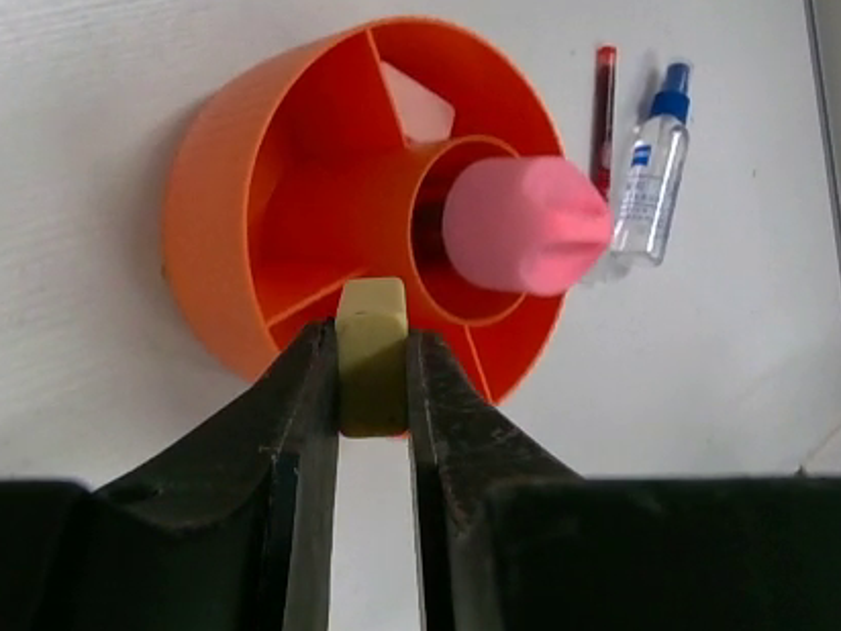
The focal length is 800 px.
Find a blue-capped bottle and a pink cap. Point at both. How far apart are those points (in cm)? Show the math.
Blue-capped bottle: pixel (654, 172), depth ≈ 47.7 cm
Pink cap: pixel (527, 221), depth ≈ 22.4 cm
Gap in the image plane ≈ 12.0 cm
Depth gap = 47.7 − 22.4 = 25.3 cm
Straight-line distance = √(gap in the image plane² + depth gap²) = √(12.0² + 25.3²) = 28.0 cm
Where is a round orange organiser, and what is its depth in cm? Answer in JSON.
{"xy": [301, 186], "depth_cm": 30.0}
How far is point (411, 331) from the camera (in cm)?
13.9
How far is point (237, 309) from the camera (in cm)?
24.9
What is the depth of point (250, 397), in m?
0.107
